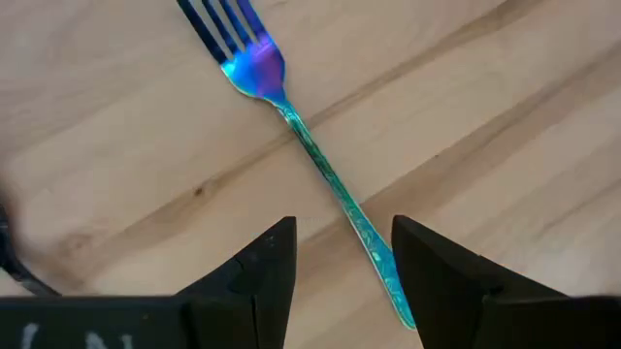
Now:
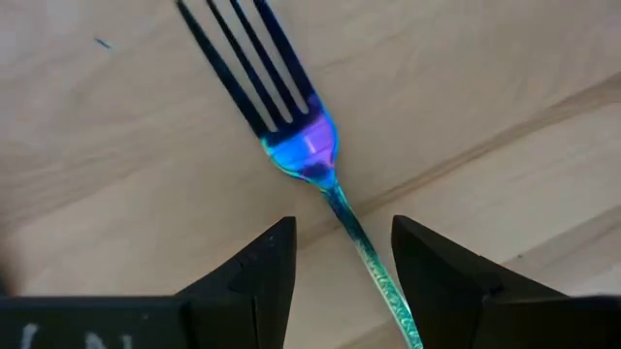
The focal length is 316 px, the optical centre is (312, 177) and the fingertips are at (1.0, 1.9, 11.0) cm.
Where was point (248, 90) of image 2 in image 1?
[210, 27]
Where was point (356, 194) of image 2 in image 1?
[306, 110]
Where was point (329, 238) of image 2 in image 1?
[284, 150]
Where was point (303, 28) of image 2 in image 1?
out of view
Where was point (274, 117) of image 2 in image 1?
[232, 49]
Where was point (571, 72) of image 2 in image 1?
[461, 7]
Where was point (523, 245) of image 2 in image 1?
[437, 147]
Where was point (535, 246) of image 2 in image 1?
[446, 147]
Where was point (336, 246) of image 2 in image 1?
[291, 157]
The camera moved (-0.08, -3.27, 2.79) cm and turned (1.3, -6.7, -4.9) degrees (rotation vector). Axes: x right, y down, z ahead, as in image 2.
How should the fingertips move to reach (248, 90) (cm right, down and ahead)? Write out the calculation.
Same point in image 1: (210, 27)
Lens distortion: small
With the camera's turn undone = (210, 27) rotated by (-1.3, 6.7, 4.9) degrees = (263, 33)
Parallax in y = 33 − 90 = -57 px
Pixels from centre = 33 − 177 = -144 px
Depth = (focal length × move down − pixels from centre × move ahead) / parallax = (316 × (-3.27) − (-144) × 2.79) / (-57) = (-1033.32 − (-401.76)) / (-57) = -631.56 / (-57) = 11.1 cm
Right of the camera = (x − centre x) × depth / focal length = (248 − 312) × 11.1 / 316 = -2.2 cm
Down from the camera = (y − centre y) × depth / focal length = (90 − 177) × 11.1 / 316 = -3.1 cm
Offset = (right, down, depth) − fingertips = (-2.2, -3.1, 11.1) − (1.0, 1.9, 11.0) = (-3.2, -5.0, 0.1) cm
Between the fingers? no
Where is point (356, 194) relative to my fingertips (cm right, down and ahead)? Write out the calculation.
Same point in image 1: (306, 110)
Lens distortion: small
With the camera's turn undone = (306, 110) rotated by (-1.3, 6.7, 4.9) degrees = (348, 118)
Parallax in y = 118 − 194 = -76 px
Pixels from centre = 118 − 177 = -59 px
Depth = (focal length × move down − pixels from centre × move ahead) / parallax = (316 × (-3.27) − (-59) × 2.79) / (-76) = (-1033.32 − (-164.61)) / (-76) = -868.71 / (-76) = 11.4 cm
Right of the camera = (x − centre x) × depth / focal length = (356 − 312) × 11.4 / 316 = 1.6 cm
Down from the camera = (y − centre y) × depth / focal length = (194 − 177) × 11.4 / 316 = 0.6 cm
Offset = (right, down, depth) − fingertips = (1.6, 0.6, 11.4) − (1.0, 1.9, 11.0) = (0.6, -1.3, 0.4) cm
Between the fingers? maybe
